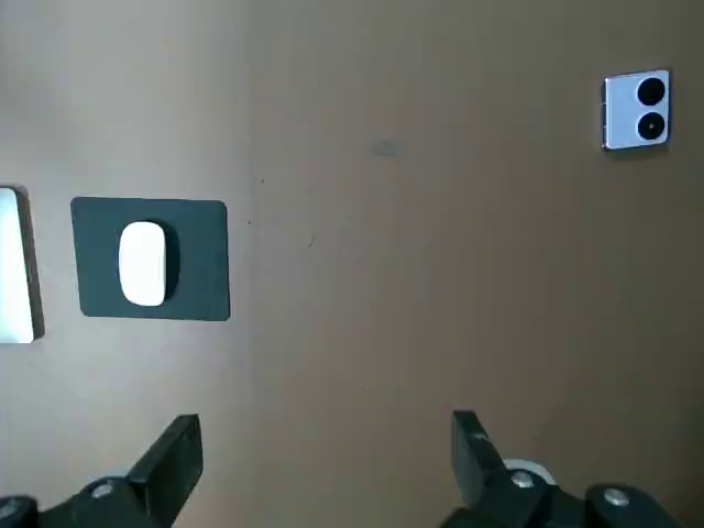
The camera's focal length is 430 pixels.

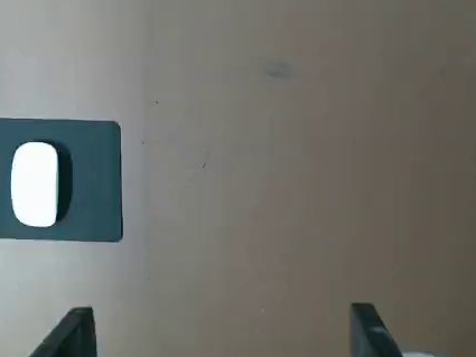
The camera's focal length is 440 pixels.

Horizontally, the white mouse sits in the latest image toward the left.
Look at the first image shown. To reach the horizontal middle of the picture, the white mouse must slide right.
